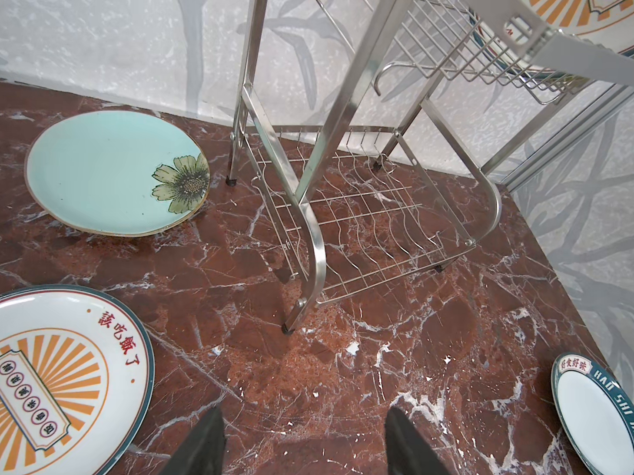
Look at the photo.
<question>How far off is the glossy mint flower plate @ (117, 170) from the hand's fingertips, in mm? No need to be exact. Digits only.</question>
<answer>413</answer>
